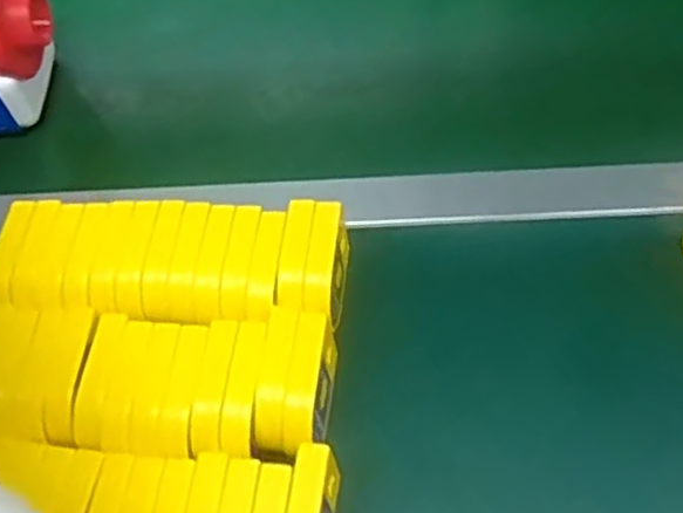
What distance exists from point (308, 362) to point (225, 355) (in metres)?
0.047

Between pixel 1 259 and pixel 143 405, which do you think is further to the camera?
pixel 1 259

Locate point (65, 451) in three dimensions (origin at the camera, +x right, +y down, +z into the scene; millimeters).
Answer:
(-145, 101, 415)

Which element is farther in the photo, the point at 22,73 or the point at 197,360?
the point at 22,73

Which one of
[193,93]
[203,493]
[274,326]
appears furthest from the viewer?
[193,93]

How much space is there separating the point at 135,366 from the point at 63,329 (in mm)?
51

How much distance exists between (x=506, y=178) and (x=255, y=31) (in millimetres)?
346

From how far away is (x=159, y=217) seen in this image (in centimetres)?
47.4

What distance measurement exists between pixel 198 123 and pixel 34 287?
1.121 feet

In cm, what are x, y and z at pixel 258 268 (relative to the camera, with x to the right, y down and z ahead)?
(-5.0, 0.6, 45.8)

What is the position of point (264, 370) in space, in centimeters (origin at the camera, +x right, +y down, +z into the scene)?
(-4.3, 6.2, 42.8)

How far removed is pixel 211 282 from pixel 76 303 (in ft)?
0.261

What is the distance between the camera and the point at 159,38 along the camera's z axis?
729mm

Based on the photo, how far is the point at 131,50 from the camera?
722 mm

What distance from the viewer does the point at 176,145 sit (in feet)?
2.491

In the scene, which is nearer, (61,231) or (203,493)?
(203,493)

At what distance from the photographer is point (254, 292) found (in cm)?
45.1

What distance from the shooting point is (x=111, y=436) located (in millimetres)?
422

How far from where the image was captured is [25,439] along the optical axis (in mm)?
420

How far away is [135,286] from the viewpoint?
458 millimetres

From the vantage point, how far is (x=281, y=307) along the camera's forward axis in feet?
1.458

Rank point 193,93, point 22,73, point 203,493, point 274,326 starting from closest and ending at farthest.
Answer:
point 203,493
point 274,326
point 22,73
point 193,93

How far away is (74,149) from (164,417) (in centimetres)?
38.1
